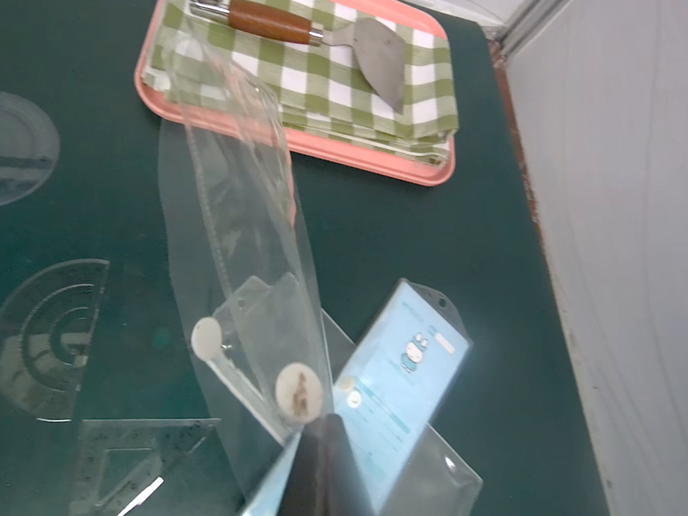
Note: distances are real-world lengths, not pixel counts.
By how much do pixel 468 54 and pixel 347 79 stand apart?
0.665ft

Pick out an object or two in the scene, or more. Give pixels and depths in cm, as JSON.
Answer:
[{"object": "pink tray", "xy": [347, 153], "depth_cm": 33.5}]

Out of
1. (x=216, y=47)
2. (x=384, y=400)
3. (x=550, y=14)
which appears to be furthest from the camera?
(x=550, y=14)

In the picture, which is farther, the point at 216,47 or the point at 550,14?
the point at 550,14

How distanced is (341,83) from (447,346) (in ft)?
0.865

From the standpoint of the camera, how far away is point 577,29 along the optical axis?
458 mm

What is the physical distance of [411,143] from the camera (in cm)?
36.3

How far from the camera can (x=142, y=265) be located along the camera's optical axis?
24.9 centimetres

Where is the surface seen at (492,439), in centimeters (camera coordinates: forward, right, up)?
(32.1, 12.8, -14.8)

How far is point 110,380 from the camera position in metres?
0.224

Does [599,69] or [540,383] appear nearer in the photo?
[540,383]

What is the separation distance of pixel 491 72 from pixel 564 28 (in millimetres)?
113

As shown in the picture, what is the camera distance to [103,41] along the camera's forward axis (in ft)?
0.921

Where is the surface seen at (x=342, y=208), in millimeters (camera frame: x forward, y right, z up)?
(327, -2, 45)

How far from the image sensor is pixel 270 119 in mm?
311

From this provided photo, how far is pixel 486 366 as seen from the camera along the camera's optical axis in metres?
0.338

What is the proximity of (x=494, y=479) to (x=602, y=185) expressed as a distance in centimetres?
32.0

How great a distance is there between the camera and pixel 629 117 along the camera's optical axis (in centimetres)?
39.5
